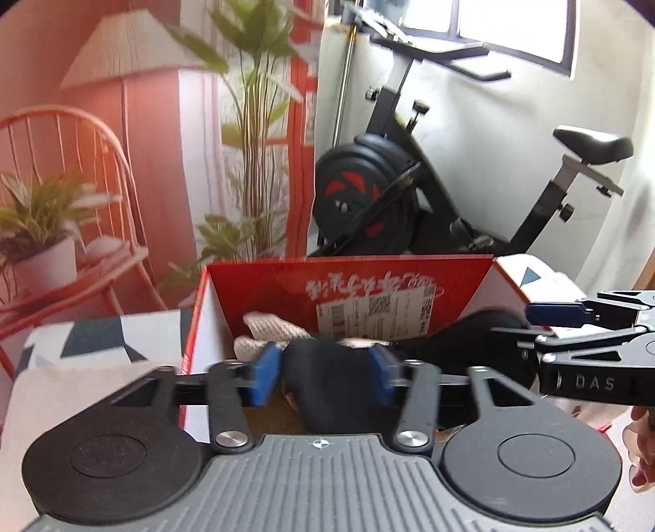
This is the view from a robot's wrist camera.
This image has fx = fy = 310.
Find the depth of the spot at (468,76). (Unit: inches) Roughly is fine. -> 32 in
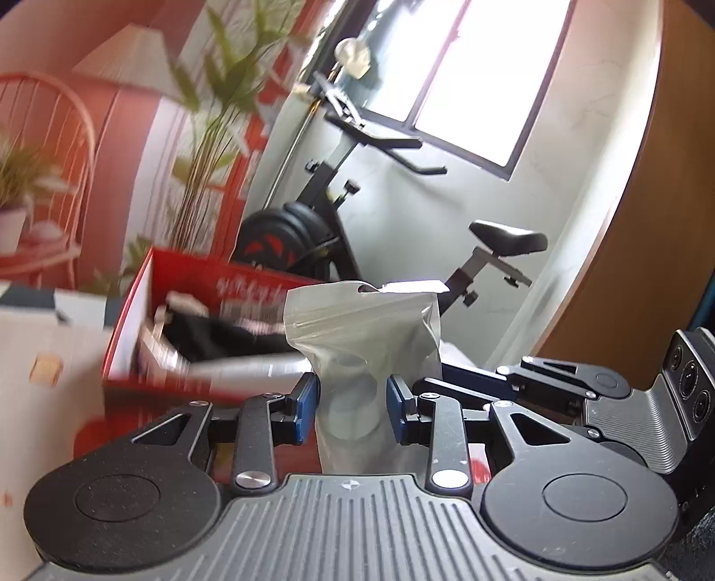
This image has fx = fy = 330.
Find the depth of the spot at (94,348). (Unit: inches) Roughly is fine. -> 13 in
